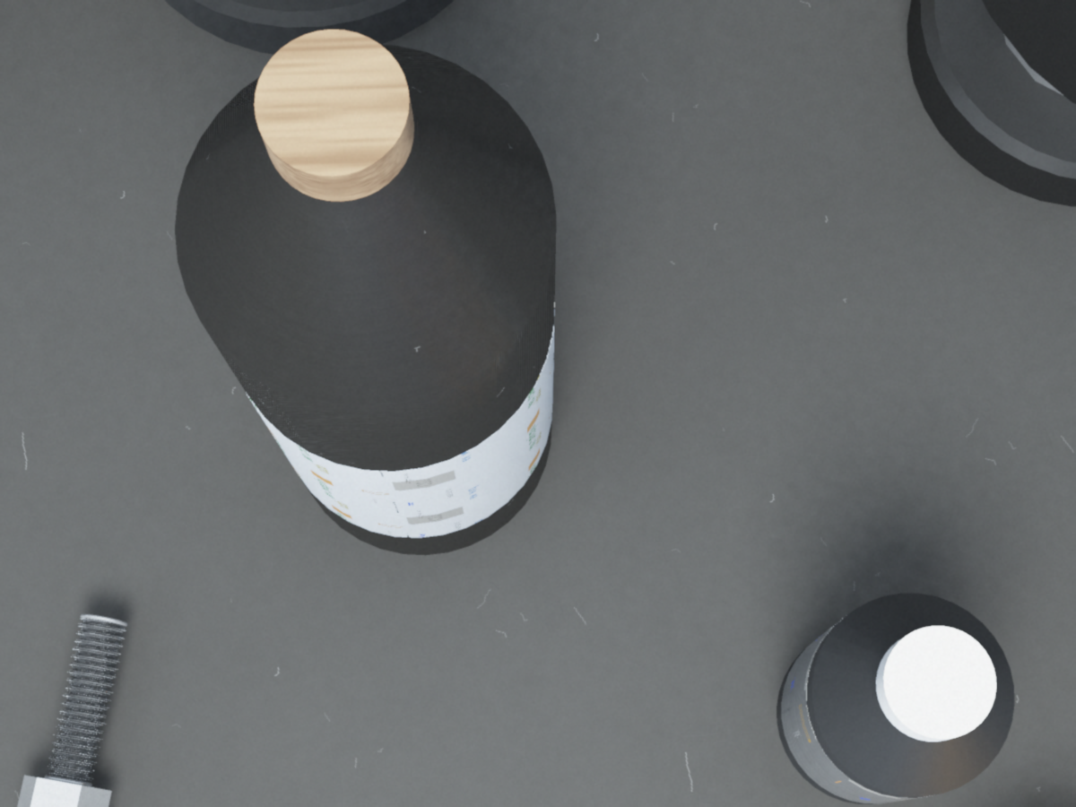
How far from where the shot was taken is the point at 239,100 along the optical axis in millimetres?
474

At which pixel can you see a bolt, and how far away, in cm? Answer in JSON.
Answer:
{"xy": [80, 722], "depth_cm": 66.7}

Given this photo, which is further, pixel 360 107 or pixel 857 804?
pixel 857 804

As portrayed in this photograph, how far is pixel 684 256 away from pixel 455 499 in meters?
0.157

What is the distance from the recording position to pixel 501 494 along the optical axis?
2.096 ft

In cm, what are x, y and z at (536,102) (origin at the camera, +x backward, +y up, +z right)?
(-73.0, 10.6, 0.0)

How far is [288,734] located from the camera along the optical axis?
683 millimetres

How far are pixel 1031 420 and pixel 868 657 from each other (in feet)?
0.533

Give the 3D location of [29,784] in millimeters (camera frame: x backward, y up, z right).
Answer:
(-662, -121, -162)

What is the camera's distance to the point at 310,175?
40.0 cm

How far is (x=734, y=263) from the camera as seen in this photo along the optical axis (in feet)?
2.354

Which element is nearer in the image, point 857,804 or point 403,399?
point 403,399

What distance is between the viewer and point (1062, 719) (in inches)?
26.93

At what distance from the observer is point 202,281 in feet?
1.530

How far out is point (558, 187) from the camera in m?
0.723

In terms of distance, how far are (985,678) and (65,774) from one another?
0.969 ft

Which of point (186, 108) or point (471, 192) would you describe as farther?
point (186, 108)

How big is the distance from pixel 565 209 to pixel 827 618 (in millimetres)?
167
